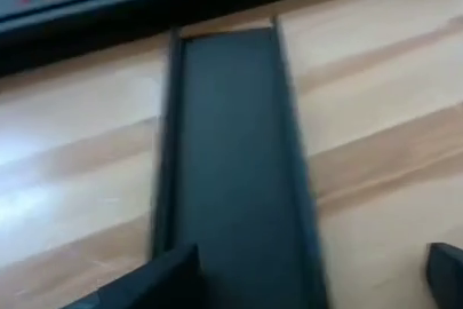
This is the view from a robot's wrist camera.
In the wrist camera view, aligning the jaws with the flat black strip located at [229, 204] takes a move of 0.03 metres left and 0.01 metres up.
